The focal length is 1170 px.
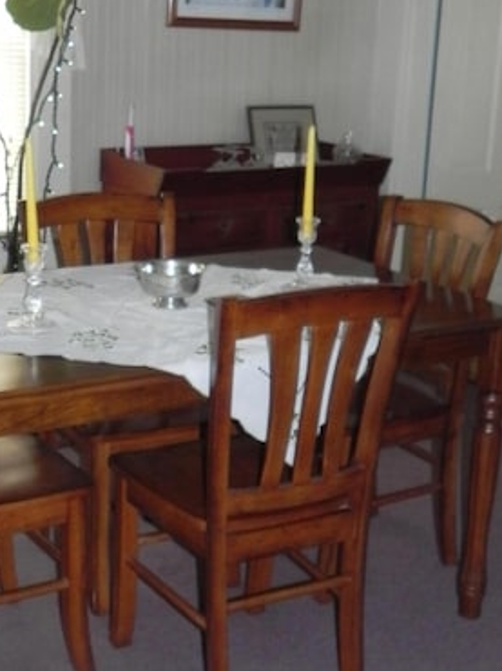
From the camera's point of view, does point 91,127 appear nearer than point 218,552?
No

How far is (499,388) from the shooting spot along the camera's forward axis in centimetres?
280

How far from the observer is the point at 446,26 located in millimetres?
4700

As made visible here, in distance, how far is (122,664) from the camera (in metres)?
2.61

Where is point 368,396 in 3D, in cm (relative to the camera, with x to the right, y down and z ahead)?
(23, 12, 235)

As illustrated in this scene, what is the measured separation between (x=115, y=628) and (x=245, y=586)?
1.12ft

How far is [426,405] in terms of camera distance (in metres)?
2.95

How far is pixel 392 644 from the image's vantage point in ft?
9.18

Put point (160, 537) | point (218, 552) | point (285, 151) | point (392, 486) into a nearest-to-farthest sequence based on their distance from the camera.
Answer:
point (218, 552)
point (160, 537)
point (392, 486)
point (285, 151)

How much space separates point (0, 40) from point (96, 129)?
49cm

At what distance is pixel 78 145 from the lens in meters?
4.18

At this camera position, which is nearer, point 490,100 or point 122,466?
point 122,466

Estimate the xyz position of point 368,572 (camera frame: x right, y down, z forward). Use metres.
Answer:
(0.30, 0.62, 3.14)

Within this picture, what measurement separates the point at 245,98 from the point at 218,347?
2.67 meters

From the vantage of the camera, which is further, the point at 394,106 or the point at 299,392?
the point at 394,106

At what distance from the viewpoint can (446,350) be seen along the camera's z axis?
2719mm

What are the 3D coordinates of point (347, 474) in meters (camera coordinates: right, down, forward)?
(0.19, 0.27, 2.35)

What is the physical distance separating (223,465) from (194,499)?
0.20m

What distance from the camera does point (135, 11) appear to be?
4.20 m

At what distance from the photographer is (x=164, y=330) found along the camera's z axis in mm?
2441

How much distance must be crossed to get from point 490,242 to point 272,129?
5.73 ft

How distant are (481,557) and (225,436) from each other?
102 centimetres

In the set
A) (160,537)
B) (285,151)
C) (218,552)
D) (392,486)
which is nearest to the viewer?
(218,552)
